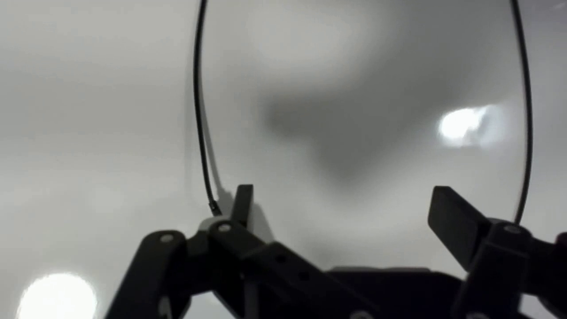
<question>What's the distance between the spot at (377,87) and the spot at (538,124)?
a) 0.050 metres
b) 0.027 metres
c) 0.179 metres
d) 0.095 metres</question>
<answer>c) 0.179 metres</answer>
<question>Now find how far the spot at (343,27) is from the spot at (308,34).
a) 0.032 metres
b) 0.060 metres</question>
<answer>a) 0.032 metres</answer>
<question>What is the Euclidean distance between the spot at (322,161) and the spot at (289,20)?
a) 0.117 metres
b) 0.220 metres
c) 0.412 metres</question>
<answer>a) 0.117 metres</answer>
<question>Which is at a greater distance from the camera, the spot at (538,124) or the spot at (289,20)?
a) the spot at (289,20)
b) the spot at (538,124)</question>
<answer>b) the spot at (538,124)</answer>
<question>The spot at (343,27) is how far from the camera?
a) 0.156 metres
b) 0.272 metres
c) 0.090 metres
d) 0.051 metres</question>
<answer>b) 0.272 metres</answer>
